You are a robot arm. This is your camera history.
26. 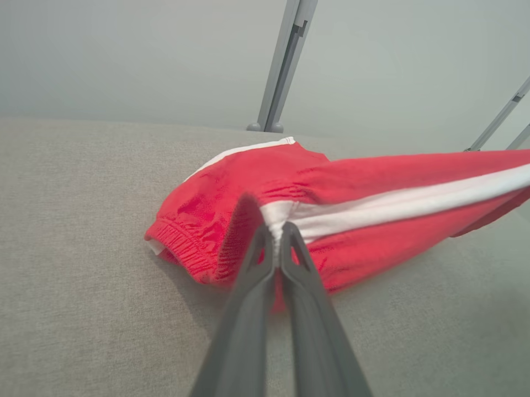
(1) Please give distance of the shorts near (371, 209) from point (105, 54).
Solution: approx. 25.1 inches
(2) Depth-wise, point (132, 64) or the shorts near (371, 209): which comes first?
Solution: the shorts near (371, 209)
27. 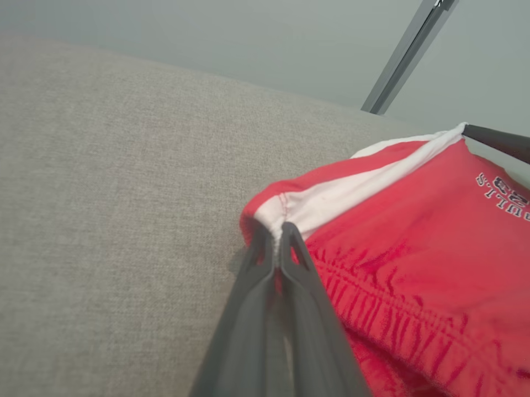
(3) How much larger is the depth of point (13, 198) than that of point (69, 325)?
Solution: approx. 1.1 inches
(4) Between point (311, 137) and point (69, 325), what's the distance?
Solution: approx. 7.9 inches
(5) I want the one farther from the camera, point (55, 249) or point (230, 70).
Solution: point (230, 70)
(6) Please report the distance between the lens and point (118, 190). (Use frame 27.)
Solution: approx. 5.5 inches
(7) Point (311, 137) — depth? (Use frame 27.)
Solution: approx. 9.1 inches
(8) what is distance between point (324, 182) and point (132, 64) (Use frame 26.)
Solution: approx. 24.4 inches
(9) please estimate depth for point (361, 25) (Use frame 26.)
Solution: approx. 26.5 inches
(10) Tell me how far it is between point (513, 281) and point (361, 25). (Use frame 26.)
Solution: approx. 25.7 inches
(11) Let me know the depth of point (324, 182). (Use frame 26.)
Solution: approx. 4.3 inches
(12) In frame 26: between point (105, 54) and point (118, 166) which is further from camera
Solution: point (105, 54)
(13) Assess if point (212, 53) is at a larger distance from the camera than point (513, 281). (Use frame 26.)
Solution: yes
